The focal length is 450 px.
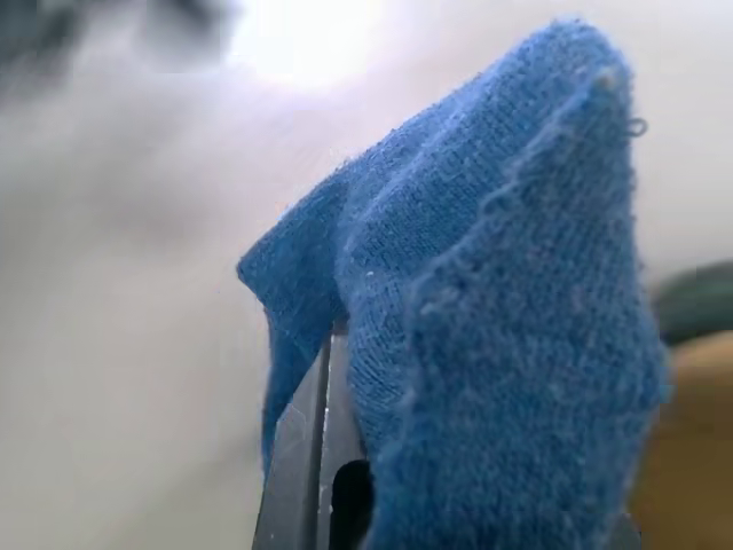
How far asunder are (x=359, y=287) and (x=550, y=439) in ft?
0.114

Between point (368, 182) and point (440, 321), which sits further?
point (368, 182)

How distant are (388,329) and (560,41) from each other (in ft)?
0.152

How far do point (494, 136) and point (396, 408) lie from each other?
0.040 metres

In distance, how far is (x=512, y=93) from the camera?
0.063 m

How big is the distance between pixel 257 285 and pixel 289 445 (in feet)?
0.158

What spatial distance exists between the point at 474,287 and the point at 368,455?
2.7 cm

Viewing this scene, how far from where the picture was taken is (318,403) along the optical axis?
0.069 meters

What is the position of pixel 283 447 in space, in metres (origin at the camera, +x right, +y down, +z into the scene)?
(-0.011, 0.026, 0.067)

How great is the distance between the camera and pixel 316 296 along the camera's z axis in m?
0.103

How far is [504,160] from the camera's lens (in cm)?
6.1

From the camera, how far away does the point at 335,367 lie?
73 millimetres

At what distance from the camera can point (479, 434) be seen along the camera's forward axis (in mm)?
53

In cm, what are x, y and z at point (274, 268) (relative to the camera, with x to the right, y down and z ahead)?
(-2.0, -0.1, 10.5)

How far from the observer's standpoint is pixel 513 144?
0.061 m

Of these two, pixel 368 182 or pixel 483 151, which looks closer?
pixel 483 151

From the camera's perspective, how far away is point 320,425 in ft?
0.217

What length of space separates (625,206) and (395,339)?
0.034m

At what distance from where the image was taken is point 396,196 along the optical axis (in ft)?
0.231

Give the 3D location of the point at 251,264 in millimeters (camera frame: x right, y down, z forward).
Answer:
(-26, -3, 107)
